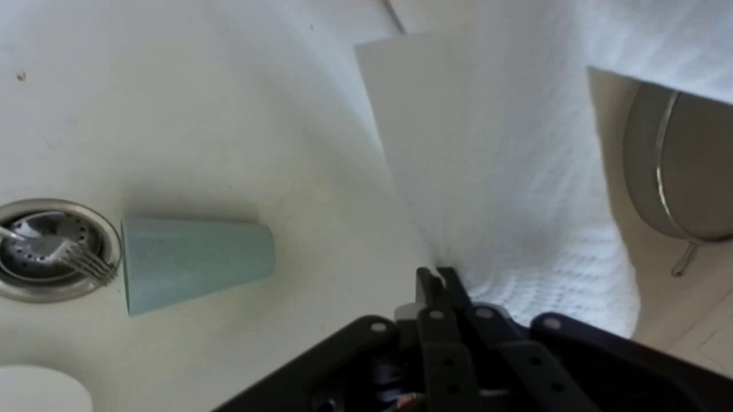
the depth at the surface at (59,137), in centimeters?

Its depth is about 35.2 cm.

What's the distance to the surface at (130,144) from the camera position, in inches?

The depth is 14.9 in.

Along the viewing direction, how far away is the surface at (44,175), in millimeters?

Roughly 363 mm from the viewpoint.

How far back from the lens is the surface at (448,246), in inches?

6.2 in from the camera.

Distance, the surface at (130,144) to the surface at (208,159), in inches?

Looks like 2.6 in.

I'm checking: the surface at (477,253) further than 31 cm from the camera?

No.

